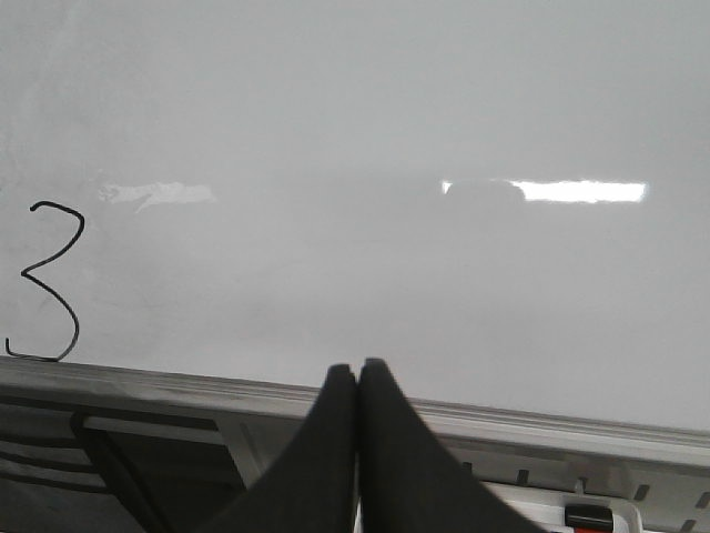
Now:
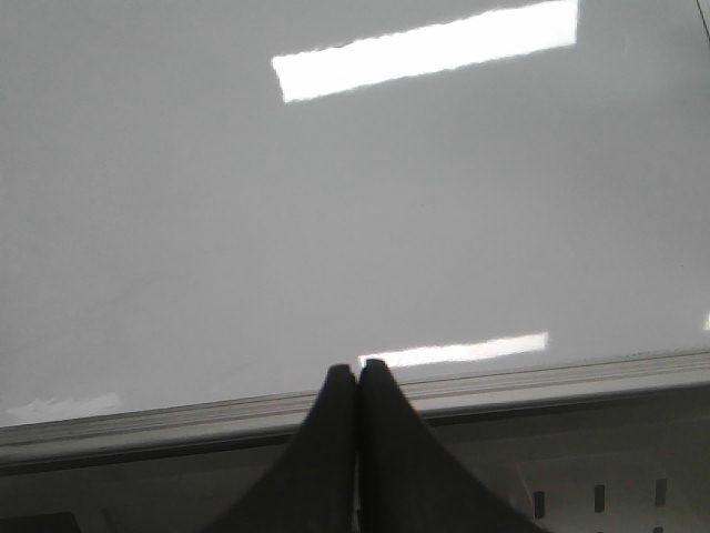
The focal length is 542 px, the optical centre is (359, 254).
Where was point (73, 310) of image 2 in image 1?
[219, 277]
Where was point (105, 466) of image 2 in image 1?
[249, 420]
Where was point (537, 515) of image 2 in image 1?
[635, 497]
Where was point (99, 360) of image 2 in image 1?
[244, 329]
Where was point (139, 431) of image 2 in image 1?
[281, 403]
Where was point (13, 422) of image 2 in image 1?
[167, 369]
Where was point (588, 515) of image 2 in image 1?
[686, 506]
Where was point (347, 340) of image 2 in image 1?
[493, 361]
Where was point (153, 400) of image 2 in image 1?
[294, 376]
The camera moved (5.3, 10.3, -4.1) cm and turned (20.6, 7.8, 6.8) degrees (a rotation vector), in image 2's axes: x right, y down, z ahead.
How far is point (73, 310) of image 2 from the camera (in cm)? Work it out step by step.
Same point in image 1: (219, 277)
Lens distortion: small
Corrected for the turn = (219, 277) rotated by (-20.6, -7.8, -6.8) degrees = (136, 515)
Disparity in y = 515 − 310 = 205 px
Pixels from centre = 515 − 254 = 261 px
Depth = (focal length × move down − pixels from centre × move ahead) ÷ disparity = (542 × 10.3 − 261 × (-4.1)) ÷ 205 = (5582.6 − (-1070.1)) ÷ 205 = 6652.7 ÷ 205 = 32.5 cm
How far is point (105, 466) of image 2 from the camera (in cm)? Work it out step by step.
Same point in image 1: (249, 420)
Lens distortion: small
Corrected for the turn = (249, 420) rotated by (-20.6, -7.8, -6.8) degrees = (175, 707)
Disparity in y = 707 − 466 = 241 px
Pixels from centre = 707 − 254 = 453 px
Depth = (focal length × move down − pixels from centre × move ahead) ÷ disparity = (542 × 10.3 − 453 × (-4.1)) ÷ 241 = (5582.6 − (-1857.3)) ÷ 241 = 7439.9 ÷ 241 = 30.9 cm
